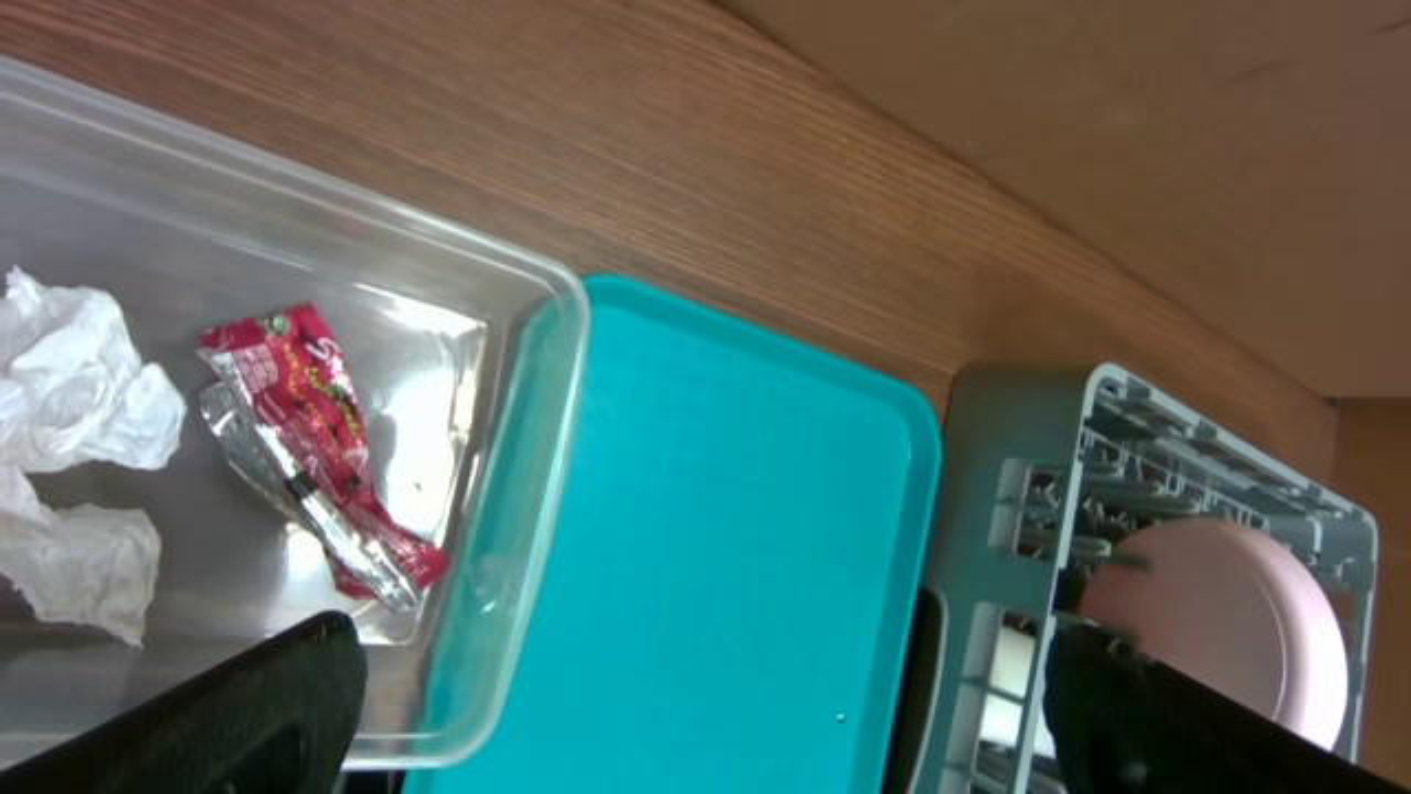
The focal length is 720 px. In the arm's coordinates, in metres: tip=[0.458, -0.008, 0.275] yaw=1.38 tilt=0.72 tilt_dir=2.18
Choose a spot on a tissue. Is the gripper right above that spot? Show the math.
Tissue: at (91, 406)
Where the gripper would land: (392, 484)
Gap right in the image ≈ -0.108 m
Gap up in the image ≈ 0.033 m
Image right, in the arm's axes = (cos(yaw), sin(yaw)) = (cos(1.38), sin(1.38)) = (0.190, 0.982)
Image up, in the arm's axes = (-sin(yaw), cos(yaw)) = (-0.982, 0.190)
Move = gap right × image right + gap up × image up = -0.108 × (0.190, 0.982) + 0.033 × (-0.982, 0.190) = (-0.053, -0.100) m
New position = tip + move = (0.458, -0.008) + (-0.053, -0.100) = (0.405, -0.108) m
Length of the move = √((-0.053)² + (-0.100)²) = 0.113 m
Lined up (within 0.02 m)? 0.113 ≥ 0.02, so no
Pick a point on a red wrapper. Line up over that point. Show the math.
Red wrapper: at (287, 353)
Where the gripper would land: (392, 484)
Gap right in the image ≈ -0.046 m
Gap up in the image ≈ 0.056 m
Image right, in the arm's axes = (cos(yaw), sin(yaw)) = (cos(1.38), sin(1.38)) = (0.190, 0.982)
Image up, in the arm's axes = (-sin(yaw), cos(yaw)) = (-0.982, 0.190)
Move = gap right × image right + gap up × image up = -0.046 × (0.190, 0.982) + 0.056 × (-0.982, 0.190) = (-0.064, -0.035) m
New position = tip + move = (0.458, -0.008) + (-0.064, -0.035) = (0.394, -0.043) m
Length of the move = √((-0.064)² + (-0.035)²) = 0.073 m
Lined up already (within 0.02 m)? 0.073 ≥ 0.02, so no
